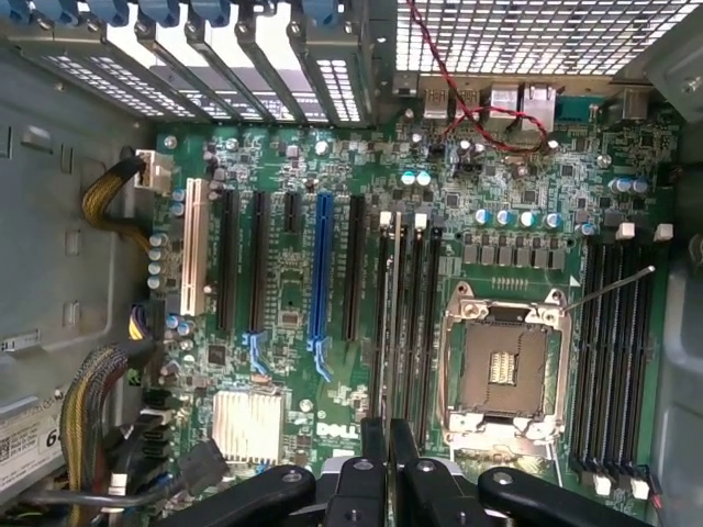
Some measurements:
deeper of the spot at pixel [475, 34] and the open processor socket at [503, 368]: open processor socket at [503, 368]
viewer distance to the ram at [393, 318] (cm): 27
camera range gap the spot at pixel [312, 410] over the spot at pixel [586, 86] (cm): 5
depth reading for the spot at pixel [149, 363] (cm): 27
depth to the spot at pixel [257, 407] (cm): 27
the spot at pixel [176, 216] z distance from camera (cm): 28
